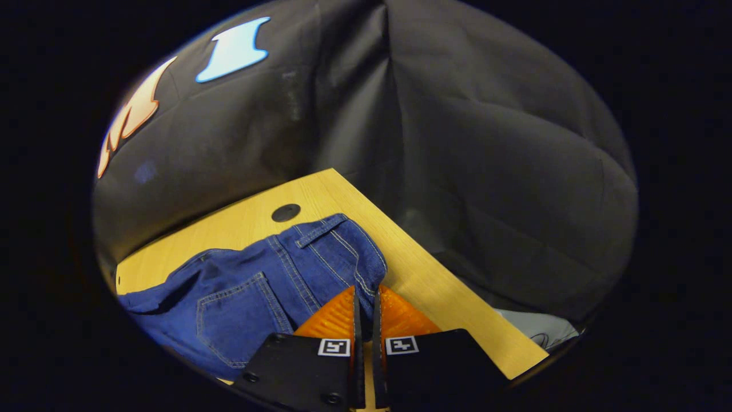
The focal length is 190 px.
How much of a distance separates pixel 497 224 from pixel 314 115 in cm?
59.6

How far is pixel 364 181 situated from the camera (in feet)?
1.822

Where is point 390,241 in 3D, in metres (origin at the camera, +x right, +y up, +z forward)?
(0.029, -0.044, 0.221)

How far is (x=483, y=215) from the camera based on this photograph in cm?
46.7

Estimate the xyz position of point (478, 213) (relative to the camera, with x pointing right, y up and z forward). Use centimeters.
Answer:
(33.4, -0.9, 47.5)

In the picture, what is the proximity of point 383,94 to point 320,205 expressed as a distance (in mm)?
411

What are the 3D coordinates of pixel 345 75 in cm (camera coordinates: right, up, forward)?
(-5.5, 38.6, 34.0)

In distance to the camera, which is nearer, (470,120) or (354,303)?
(354,303)

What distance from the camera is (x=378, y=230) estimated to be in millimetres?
240

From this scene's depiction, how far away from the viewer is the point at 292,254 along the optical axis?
0.594 feet

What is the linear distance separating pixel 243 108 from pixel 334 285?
39.3 cm

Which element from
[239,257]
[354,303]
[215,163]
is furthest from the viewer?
[215,163]

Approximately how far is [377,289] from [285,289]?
0.289 ft

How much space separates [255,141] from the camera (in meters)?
0.312

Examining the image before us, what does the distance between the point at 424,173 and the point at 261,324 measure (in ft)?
1.928

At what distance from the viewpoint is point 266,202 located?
33.7 cm

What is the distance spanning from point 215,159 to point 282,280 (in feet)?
1.064

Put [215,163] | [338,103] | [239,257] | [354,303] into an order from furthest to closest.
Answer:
[338,103], [215,163], [239,257], [354,303]

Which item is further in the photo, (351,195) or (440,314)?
(351,195)

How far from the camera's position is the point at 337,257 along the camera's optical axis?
0.175 meters

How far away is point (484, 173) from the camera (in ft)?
1.402

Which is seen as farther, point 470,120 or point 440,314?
point 470,120

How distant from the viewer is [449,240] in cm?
57.1
